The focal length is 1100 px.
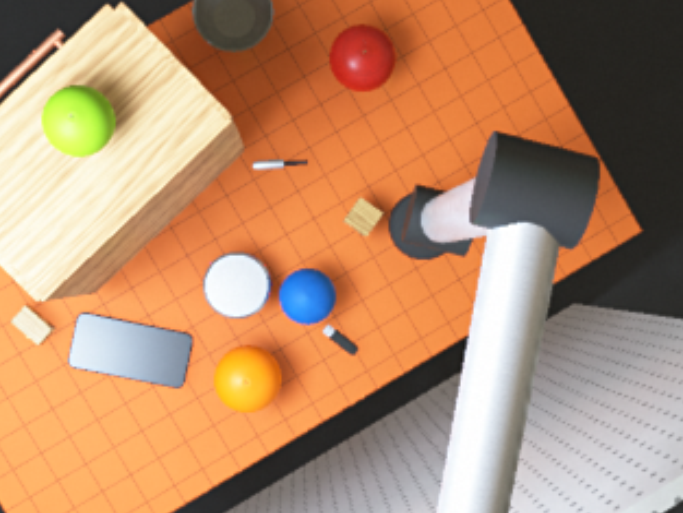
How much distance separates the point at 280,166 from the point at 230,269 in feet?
0.483

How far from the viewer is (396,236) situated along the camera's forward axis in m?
1.398

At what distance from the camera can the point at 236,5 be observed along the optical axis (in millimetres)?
1422

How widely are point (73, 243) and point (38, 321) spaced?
308mm

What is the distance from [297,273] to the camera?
1374mm

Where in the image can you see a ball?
(306, 295)

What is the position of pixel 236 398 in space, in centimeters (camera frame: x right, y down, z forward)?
(-12.8, 17.4, 135.1)

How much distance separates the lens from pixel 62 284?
3.704 ft

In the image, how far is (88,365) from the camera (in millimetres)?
1406

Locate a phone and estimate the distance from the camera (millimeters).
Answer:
[129, 350], 1409 millimeters

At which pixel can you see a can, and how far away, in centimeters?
(236, 284), 138.9 centimeters

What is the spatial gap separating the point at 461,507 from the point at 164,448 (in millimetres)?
711

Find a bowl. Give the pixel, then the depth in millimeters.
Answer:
[232,12], 1421 millimeters

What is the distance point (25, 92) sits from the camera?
1.125 meters

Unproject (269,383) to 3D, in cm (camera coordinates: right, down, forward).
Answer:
(-8.9, 15.6, 135.5)

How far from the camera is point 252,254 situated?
1.425m

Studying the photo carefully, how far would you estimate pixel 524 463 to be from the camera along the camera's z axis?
129.8 cm
